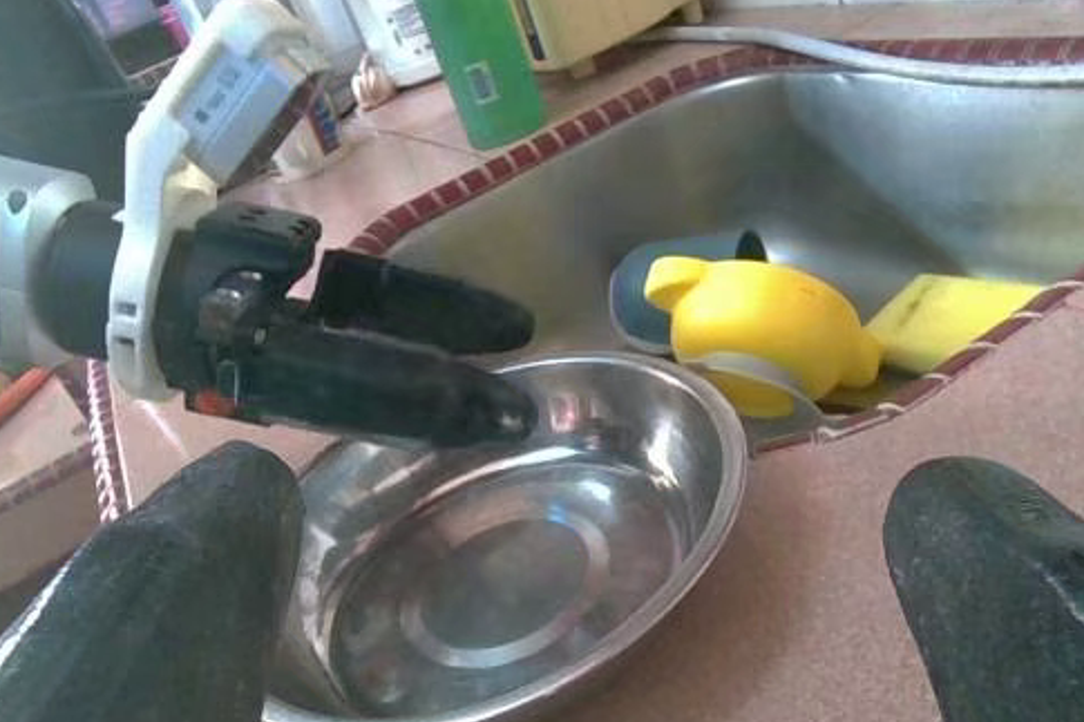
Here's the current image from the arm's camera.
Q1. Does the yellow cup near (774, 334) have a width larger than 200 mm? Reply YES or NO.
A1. NO

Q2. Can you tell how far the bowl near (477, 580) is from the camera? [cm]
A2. Close to 25.5 cm.

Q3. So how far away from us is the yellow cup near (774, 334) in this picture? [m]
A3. 0.473 m, roughly.

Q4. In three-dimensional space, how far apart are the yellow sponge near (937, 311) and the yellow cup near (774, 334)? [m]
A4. It's about 0.106 m.

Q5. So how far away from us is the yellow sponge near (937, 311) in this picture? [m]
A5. Roughly 0.502 m.

